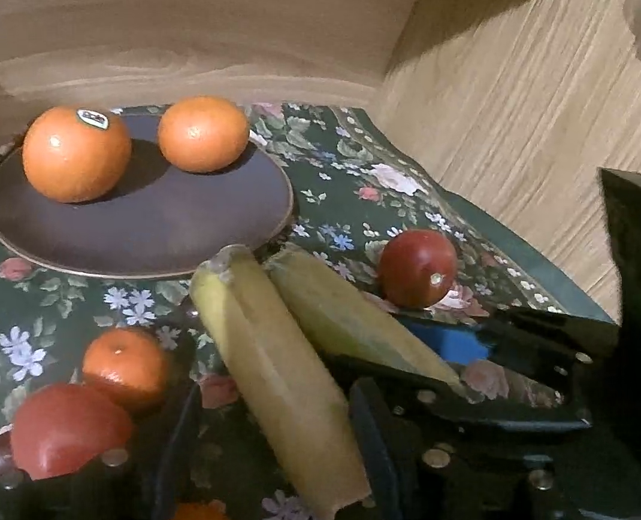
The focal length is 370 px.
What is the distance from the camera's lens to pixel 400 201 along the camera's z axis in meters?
0.316

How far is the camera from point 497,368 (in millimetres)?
206

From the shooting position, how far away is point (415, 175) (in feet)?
1.232

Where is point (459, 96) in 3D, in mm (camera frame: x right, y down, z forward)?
(157, -182, 359)

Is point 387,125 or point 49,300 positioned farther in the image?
point 387,125

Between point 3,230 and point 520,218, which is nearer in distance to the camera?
point 3,230

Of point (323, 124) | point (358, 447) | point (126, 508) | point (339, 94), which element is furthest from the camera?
point (339, 94)

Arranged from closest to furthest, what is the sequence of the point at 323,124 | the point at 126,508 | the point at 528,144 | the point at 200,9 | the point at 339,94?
the point at 126,508, the point at 200,9, the point at 528,144, the point at 323,124, the point at 339,94

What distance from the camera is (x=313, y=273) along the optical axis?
0.164m

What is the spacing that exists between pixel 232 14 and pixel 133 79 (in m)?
0.111

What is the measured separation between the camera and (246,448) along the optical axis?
0.130m

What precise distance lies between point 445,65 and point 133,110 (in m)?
0.330

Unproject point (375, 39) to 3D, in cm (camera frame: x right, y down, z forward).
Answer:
(7.4, -26.9, 38.9)

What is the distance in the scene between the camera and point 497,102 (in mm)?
324

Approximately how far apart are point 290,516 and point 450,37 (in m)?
0.448

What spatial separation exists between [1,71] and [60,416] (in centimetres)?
30.3

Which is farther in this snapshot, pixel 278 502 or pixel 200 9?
pixel 200 9

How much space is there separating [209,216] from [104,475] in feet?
0.569

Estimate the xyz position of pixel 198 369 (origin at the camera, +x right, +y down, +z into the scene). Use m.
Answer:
(-0.053, 0.048, 0.150)

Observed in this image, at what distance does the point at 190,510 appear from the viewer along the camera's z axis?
8.5 centimetres

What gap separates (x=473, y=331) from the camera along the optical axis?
162 millimetres

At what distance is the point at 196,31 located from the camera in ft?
0.922

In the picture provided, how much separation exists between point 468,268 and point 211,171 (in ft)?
0.697
